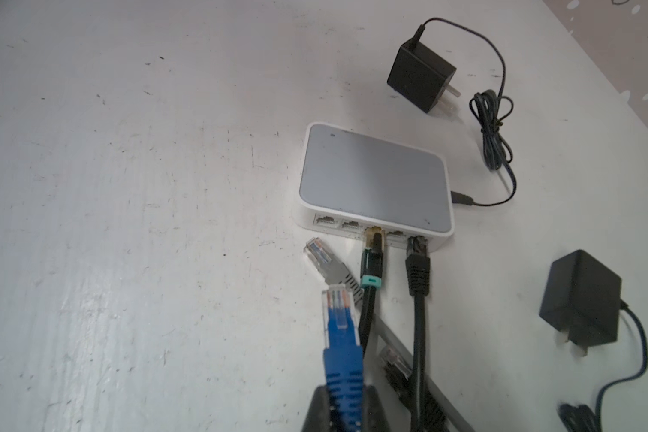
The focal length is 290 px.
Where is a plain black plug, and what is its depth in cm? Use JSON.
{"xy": [583, 293], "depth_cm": 18.4}
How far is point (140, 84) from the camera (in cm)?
20.4
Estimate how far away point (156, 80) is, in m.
0.21
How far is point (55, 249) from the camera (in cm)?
14.5
